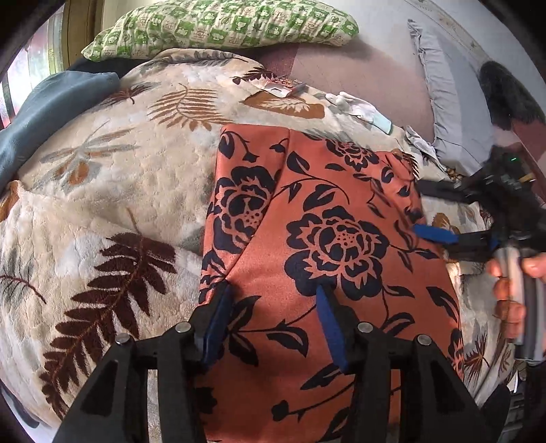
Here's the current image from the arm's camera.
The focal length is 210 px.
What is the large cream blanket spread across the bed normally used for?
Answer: It is used to cover a bed and keep people warm.
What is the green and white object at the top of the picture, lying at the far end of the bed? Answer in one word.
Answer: Pillow
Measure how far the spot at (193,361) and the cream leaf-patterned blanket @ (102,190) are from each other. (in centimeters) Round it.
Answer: 18 cm
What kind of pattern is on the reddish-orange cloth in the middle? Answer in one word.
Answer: Floral
